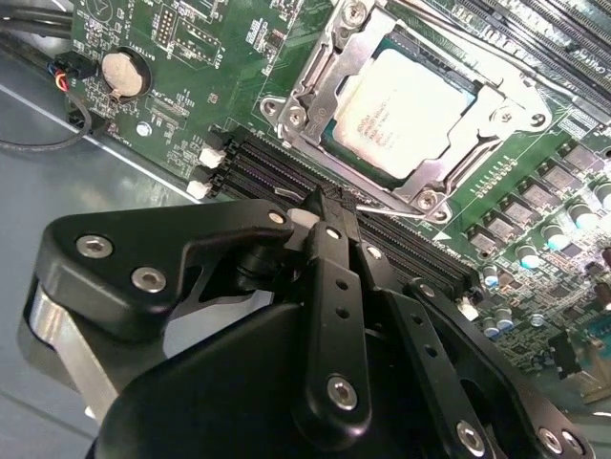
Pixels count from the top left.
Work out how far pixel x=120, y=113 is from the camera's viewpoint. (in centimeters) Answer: 19.0
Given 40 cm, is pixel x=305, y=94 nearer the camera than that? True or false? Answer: true
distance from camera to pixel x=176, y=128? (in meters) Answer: 0.187
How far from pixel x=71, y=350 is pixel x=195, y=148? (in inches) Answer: 5.5
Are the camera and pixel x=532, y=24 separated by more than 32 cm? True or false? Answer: false
